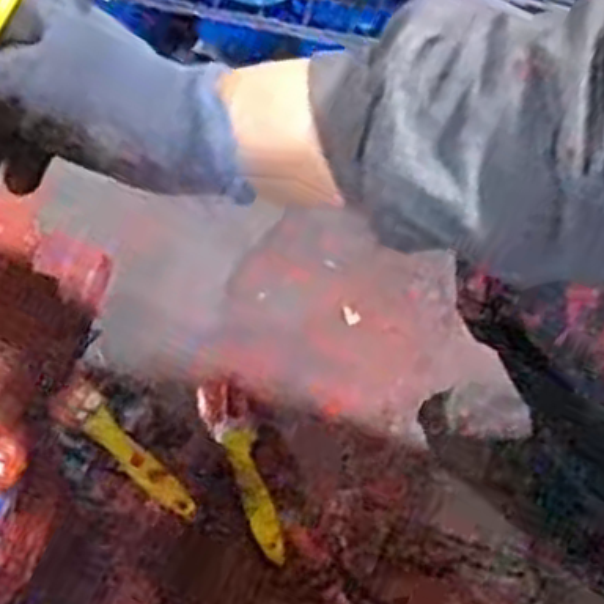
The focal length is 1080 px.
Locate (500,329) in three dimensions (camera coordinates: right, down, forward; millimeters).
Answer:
(99, 14, 545)

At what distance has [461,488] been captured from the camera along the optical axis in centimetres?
84.4

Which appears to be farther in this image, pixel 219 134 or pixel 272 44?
pixel 272 44

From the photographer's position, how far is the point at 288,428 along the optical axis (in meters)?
0.864

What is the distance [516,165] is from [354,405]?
534 millimetres

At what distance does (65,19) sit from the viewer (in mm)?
424

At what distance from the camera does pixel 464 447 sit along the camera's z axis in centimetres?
86.0

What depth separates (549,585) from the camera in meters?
0.800

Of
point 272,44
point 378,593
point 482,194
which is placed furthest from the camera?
point 272,44

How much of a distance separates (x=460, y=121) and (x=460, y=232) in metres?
0.042

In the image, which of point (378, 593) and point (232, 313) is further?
point (232, 313)

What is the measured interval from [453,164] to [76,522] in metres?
0.458

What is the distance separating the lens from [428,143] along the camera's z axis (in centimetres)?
40.6

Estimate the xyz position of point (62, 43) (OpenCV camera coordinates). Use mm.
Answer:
(-94, -102, 419)

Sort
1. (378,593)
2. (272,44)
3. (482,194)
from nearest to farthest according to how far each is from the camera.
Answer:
(482,194)
(378,593)
(272,44)

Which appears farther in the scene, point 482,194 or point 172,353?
point 172,353

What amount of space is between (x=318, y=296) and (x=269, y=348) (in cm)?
6.2

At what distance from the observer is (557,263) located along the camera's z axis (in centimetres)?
41.9

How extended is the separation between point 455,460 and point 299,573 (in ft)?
0.515

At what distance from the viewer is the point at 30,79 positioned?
0.413 m

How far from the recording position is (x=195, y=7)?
85.1cm

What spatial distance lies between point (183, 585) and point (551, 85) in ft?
1.613

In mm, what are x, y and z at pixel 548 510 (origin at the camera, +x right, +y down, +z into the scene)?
(186, 158, 830)
